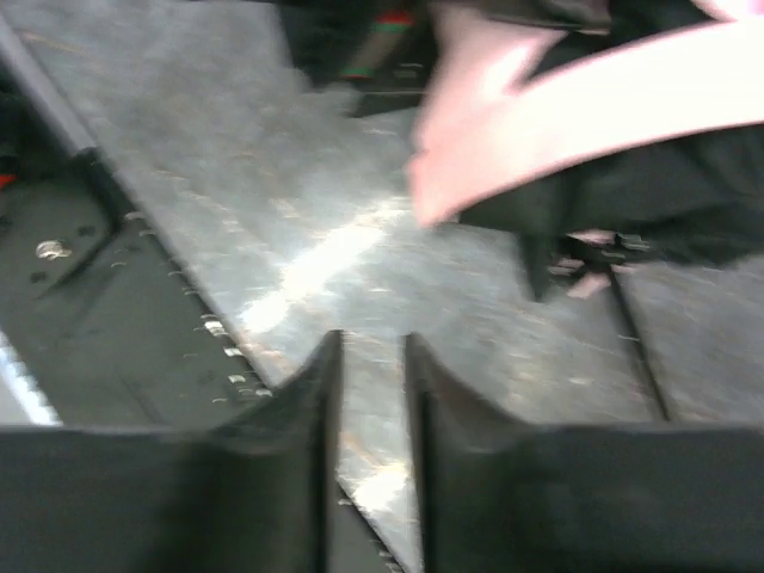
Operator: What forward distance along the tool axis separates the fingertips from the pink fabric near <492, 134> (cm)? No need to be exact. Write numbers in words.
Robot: six centimetres
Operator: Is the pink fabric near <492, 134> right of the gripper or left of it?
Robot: right
